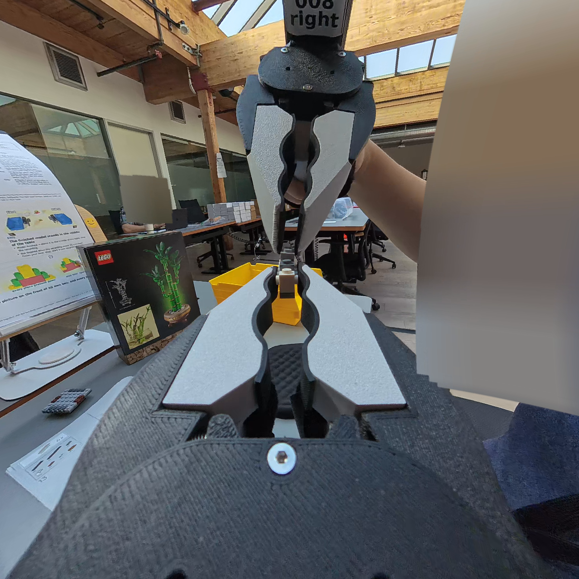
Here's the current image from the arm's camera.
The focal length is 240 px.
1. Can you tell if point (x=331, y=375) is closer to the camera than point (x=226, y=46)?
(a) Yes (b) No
a
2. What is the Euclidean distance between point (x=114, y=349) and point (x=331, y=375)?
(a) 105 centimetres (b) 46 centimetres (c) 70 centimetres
c
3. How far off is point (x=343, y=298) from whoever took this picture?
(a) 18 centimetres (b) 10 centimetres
b
